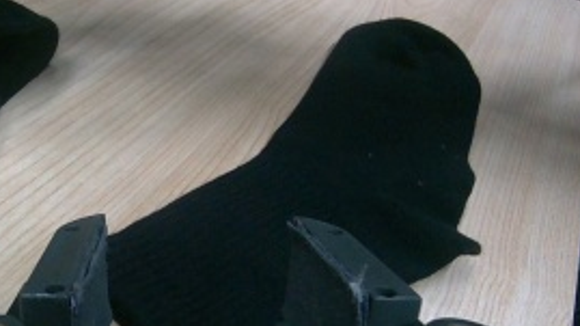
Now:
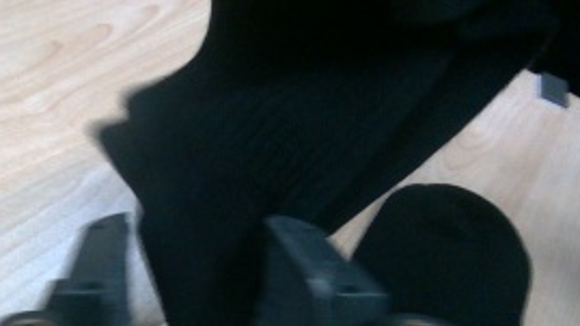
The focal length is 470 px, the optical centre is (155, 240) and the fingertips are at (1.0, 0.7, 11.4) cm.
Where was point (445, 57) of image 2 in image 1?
out of view
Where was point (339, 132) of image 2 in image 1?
out of view
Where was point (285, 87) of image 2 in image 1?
out of view
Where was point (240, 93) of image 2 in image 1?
out of view
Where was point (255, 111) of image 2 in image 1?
out of view
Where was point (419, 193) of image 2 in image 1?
[372, 28]
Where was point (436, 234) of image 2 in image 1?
[391, 58]
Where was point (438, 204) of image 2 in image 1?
[391, 35]
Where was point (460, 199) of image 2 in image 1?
[412, 31]
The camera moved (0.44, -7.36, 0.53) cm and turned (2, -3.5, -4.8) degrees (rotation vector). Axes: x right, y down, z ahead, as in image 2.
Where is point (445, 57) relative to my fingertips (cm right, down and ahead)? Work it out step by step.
In image 1: out of view, so can't triangulate
Depth by eye ≈ 9.8 cm
Right of the camera = (x − centre x) × depth ÷ focal length = (445 − 155) × 9.8 ÷ 470 = 6.0 cm
Down from the camera = (y − centre y) × depth ÷ focal length = (57 − 240) × 9.8 ÷ 470 = -3.8 cm
From the fingertips = (right, down, depth) − fingertips = (6.0, -3.8, 9.8) − (1.0, 0.7, 11.4) = (5.0, -4.5, -1.6) cm
Between the fingers? no
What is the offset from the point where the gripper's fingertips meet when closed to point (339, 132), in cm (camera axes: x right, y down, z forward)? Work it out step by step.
In image 1: out of view, so can't triangulate
Depth by eye ≈ 10.6 cm
Right of the camera = (x − centre x) × depth ÷ focal length = (339 − 155) × 10.6 ÷ 470 = 4.1 cm
Down from the camera = (y − centre y) × depth ÷ focal length = (132 − 240) × 10.6 ÷ 470 = -2.4 cm
From the fingertips = (right, down, depth) − fingertips = (4.1, -2.4, 10.6) − (1.0, 0.7, 11.4) = (3.1, -3.1, -0.8) cm
Between the fingers? no
